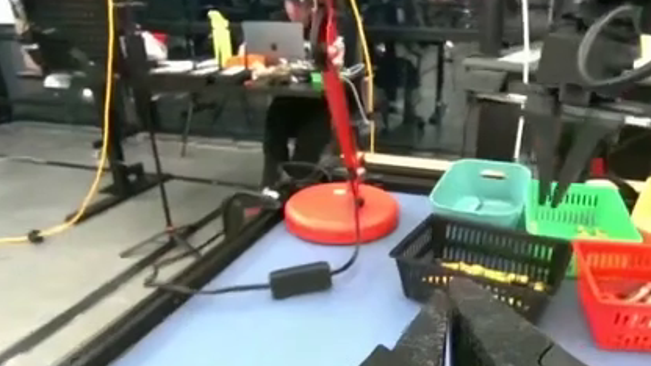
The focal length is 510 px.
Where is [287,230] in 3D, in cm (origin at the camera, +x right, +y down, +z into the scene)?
(-4.6, 6.0, 64.3)

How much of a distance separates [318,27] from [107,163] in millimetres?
2789

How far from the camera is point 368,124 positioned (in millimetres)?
2521

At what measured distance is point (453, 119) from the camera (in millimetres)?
3579

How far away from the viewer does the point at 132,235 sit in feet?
8.293

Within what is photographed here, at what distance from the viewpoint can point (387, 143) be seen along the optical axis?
12.510ft

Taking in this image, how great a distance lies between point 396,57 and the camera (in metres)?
3.571

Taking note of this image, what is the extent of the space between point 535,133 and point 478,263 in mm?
182

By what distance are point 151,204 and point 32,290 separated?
87.2 cm

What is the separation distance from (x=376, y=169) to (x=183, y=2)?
10.457 ft

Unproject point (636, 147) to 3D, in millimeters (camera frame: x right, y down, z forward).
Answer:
(597, -70, 915)

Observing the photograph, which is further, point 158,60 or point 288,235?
point 158,60

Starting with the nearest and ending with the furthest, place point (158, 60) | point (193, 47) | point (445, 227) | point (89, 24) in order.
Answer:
1. point (445, 227)
2. point (89, 24)
3. point (158, 60)
4. point (193, 47)

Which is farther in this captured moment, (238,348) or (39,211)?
(39,211)

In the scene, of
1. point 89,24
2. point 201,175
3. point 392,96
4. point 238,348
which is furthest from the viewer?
point 392,96

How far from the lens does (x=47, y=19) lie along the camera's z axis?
2236mm

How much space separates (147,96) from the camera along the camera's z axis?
2312mm

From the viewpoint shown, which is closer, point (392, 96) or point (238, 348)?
point (238, 348)

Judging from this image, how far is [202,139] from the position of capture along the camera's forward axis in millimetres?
4006

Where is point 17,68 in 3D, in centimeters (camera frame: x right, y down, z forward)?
(-222.9, -83.0, 405.5)

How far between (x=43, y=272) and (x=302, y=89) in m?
1.316

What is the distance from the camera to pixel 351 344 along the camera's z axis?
1.398 feet

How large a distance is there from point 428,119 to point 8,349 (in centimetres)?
278.9
